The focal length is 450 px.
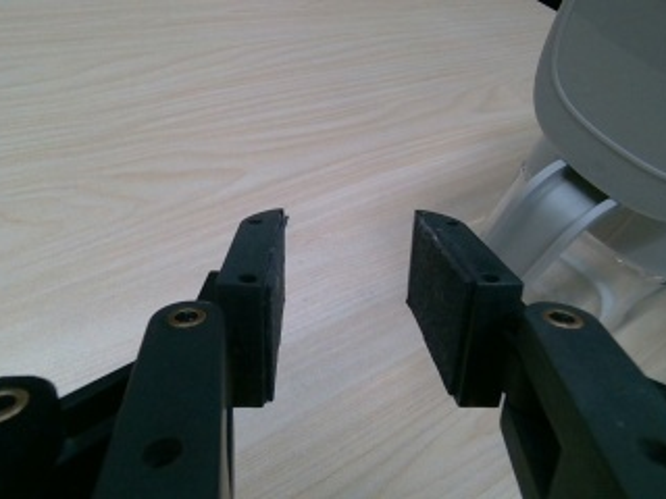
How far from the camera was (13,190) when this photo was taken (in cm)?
20.7

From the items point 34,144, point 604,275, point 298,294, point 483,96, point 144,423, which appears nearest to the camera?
point 144,423

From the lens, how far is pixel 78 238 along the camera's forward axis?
0.649ft

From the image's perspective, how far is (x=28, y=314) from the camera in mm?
170

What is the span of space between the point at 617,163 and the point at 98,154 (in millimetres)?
231

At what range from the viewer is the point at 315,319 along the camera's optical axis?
0.198m

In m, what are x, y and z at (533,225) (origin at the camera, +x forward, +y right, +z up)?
(0.149, 0.065, 0.008)

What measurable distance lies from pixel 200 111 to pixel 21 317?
0.160 m

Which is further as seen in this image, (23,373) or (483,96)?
(483,96)

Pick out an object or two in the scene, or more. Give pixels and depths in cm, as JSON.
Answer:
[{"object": "lid", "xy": [648, 102], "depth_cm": 12.5}]

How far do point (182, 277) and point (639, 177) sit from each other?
0.559 feet

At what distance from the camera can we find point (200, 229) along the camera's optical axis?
21.6 cm

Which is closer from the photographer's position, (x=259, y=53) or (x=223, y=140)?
(x=223, y=140)

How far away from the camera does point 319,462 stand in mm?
159

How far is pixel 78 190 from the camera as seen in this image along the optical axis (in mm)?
215

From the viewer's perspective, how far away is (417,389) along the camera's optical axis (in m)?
0.186

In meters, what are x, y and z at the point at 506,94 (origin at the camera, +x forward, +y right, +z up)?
(0.382, 0.145, 0.130)

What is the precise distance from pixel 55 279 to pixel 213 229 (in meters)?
0.070
